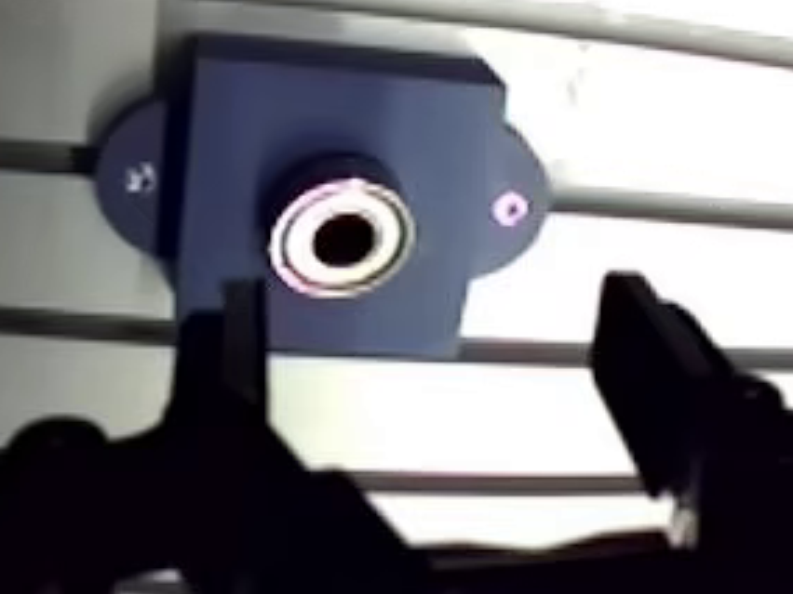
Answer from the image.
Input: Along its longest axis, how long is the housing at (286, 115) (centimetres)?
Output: Best guess, 11.9 cm.
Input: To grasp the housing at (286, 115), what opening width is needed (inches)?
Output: Probably around 3.1 in.
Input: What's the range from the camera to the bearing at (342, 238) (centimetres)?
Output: It's about 26.2 cm away.
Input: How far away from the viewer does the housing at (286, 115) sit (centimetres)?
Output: Roughly 25.1 cm from the viewpoint.
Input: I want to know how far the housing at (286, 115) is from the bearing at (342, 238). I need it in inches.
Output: Around 1.4 in, point to point.
